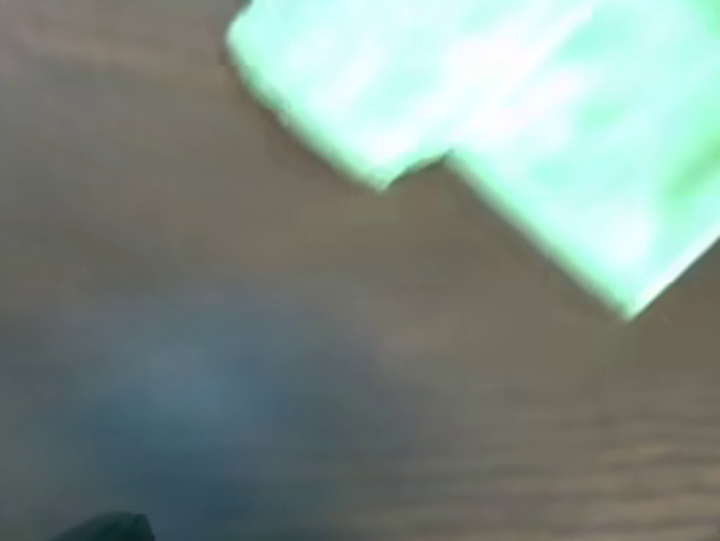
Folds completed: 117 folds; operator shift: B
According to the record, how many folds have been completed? 117 folds
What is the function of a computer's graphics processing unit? A graphics processing unit performs many calculations in parallel, chiefly to render images and video.
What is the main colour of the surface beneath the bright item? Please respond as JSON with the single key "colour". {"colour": "brown"}
Quick one: depth of the spot at pixel (x=645, y=341)? about 0.315 meters
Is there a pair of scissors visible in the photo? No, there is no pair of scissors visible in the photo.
How far is the green cloth @ (x=550, y=61) from me, looking through this camera? about 0.349 meters
How far away does the spot at pixel (x=696, y=267) sit from the point where this was shot? about 0.346 meters
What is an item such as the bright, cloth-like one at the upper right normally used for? A cloth is normally used for wiping or drying surfaces and objects.
Give the depth of the spot at pixel (x=707, y=183) relative to the camera. about 0.324 meters
